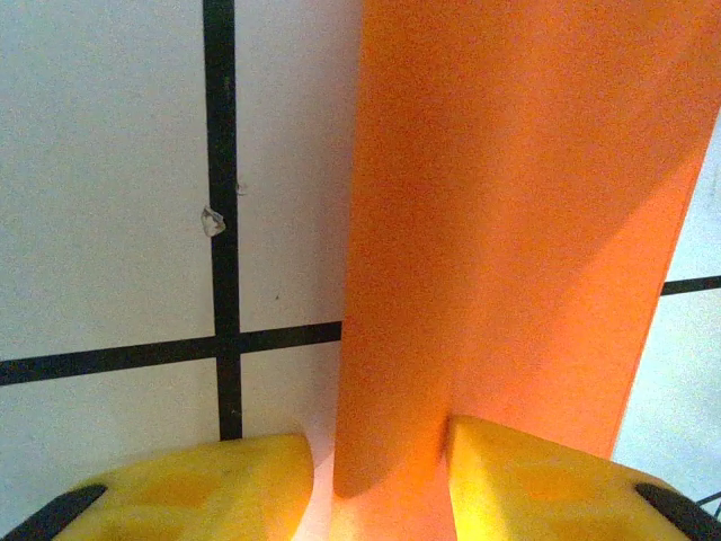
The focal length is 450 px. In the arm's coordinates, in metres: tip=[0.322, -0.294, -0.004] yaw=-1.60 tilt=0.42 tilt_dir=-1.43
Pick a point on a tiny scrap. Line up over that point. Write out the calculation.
Tiny scrap: at (212, 221)
Spot straight below the gripper: (365, 435)
Error right in the image ≈ -0.025 m
Error up in the image ≈ 0.050 m
Image right, in the arm's axes = (cos(yaw), sin(yaw)) = (cos(-1.60), sin(-1.60)) = (-0.029, -1.000)
Image up, in the arm's axes = (-sin(yaw), cos(yaw)) = (1.000, -0.029)
Move = error right × image right + error up × image up = -0.025 × (-0.029, -1.000) + 0.050 × (1.000, -0.029) = (0.051, 0.024) m
New position = tip + move = (0.322, -0.294) + (0.051, 0.024) = (0.373, -0.270) m
Distance to move = √(0.051² + 0.024²) = 0.056 m
Lined up before the move (within 0.02 m)? 0.056 ≥ 0.02, so no
